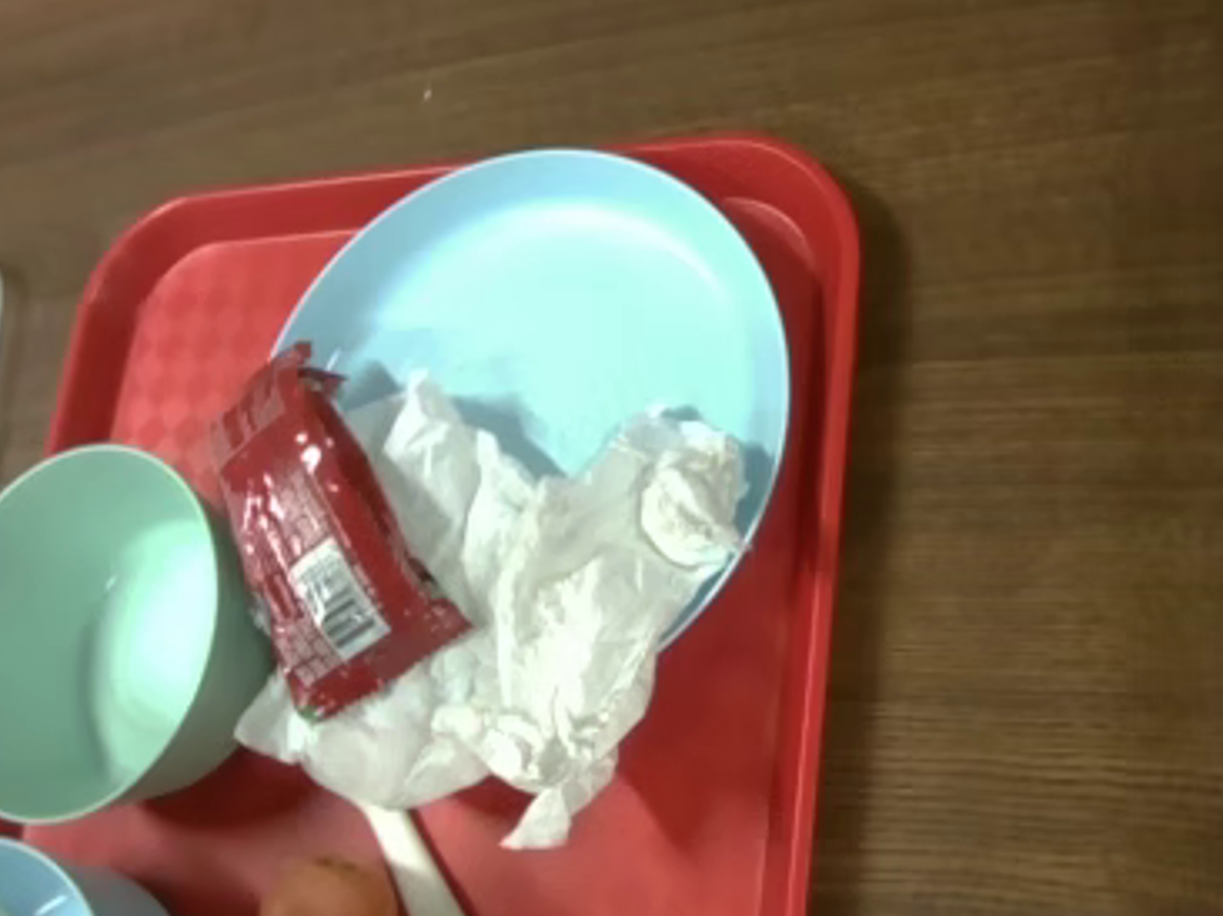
### Taking the pale blue plate at pixel <553, 282> as the fixed target, in which direction, right or left, must the red wrapper at pixel <359, 613> travel within the frame? Return JSON.
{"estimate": "right"}

### The direction from the red wrapper at pixel <359, 613> to the pale blue plate at pixel <553, 282> in the image: down or up? Return JSON.
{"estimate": "up"}

### Quick check: is the red wrapper at pixel <359, 613> less than 80 mm wide? Return JSON.
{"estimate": true}

